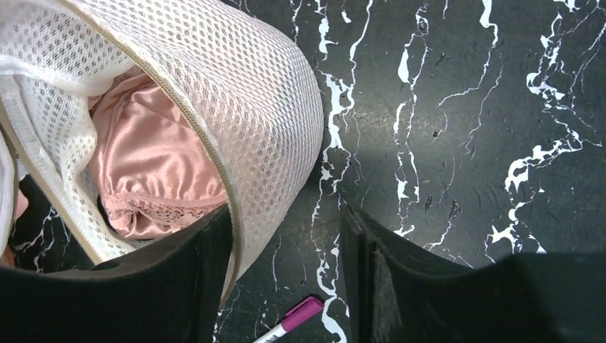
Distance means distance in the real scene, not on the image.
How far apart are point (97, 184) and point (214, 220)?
12.6cm

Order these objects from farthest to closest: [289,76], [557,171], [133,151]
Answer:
[557,171] > [133,151] > [289,76]

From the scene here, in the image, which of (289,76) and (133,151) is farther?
(133,151)

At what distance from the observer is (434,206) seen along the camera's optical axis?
0.851 feet

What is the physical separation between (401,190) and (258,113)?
0.166 metres

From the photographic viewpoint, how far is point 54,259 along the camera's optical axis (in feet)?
1.051

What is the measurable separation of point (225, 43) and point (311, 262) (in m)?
0.201

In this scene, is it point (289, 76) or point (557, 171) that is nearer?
point (289, 76)

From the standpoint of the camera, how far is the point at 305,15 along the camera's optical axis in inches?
10.27

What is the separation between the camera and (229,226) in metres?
0.129

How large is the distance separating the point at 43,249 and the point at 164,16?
0.326 metres

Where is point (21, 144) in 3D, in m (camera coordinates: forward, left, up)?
(0.177, 0.163, 0.017)

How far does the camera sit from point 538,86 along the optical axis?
23.9 centimetres

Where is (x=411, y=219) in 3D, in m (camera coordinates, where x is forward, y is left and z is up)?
(0.263, -0.092, -0.038)

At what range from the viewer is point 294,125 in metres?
0.169

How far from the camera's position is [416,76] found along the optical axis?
9.92 inches

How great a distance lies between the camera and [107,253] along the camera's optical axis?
186mm

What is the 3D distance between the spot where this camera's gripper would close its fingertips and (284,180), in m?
0.017

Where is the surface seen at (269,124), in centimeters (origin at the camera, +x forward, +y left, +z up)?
(14.4, 1.6, 2.3)

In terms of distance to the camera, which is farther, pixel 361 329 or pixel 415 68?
pixel 415 68

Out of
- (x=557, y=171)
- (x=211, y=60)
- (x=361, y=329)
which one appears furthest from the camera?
(x=557, y=171)

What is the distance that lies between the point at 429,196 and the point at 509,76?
113 millimetres

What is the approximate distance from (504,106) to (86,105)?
0.971ft

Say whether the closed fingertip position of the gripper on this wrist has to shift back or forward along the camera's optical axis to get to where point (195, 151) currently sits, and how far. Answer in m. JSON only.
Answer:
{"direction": "forward", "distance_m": 0.058}

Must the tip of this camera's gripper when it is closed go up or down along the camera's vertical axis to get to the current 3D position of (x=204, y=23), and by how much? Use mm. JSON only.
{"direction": "up", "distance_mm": 84}

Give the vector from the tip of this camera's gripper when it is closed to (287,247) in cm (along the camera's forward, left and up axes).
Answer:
(13.2, 0.6, -4.9)

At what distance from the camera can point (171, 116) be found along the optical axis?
20.7cm
